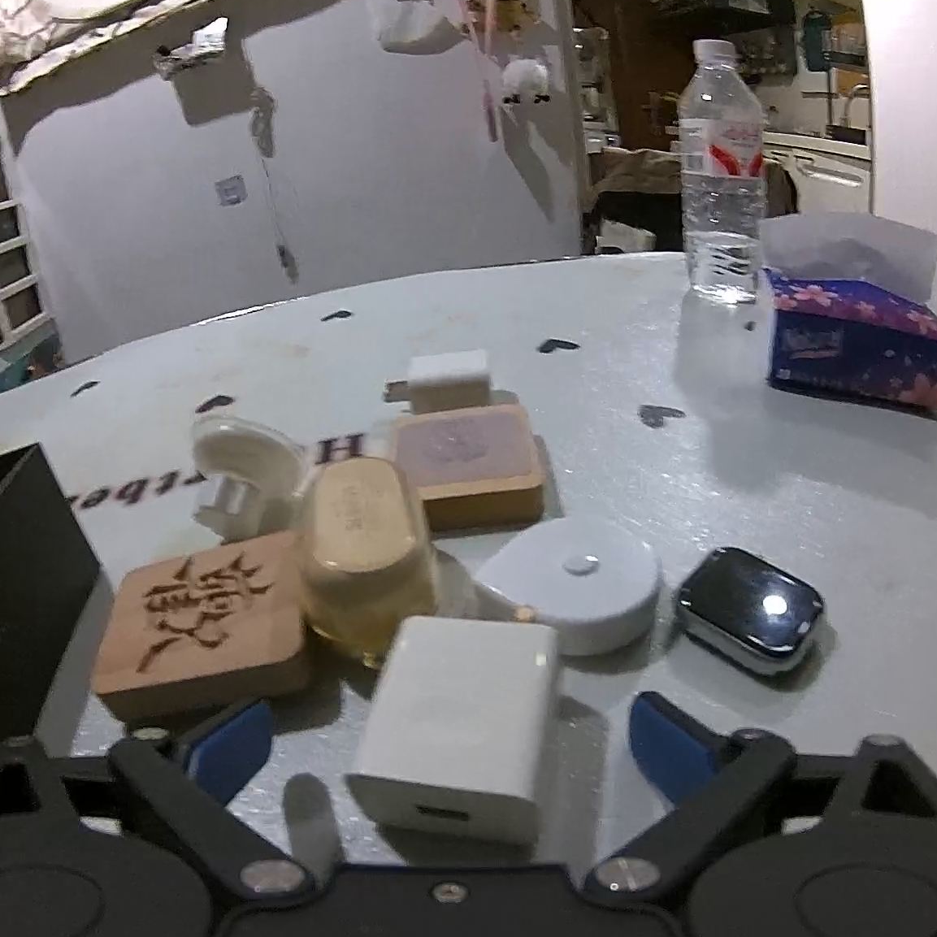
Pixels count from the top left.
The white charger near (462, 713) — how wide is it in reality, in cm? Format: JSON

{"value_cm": 4.1}

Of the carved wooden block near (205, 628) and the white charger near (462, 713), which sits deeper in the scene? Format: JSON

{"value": "carved wooden block"}

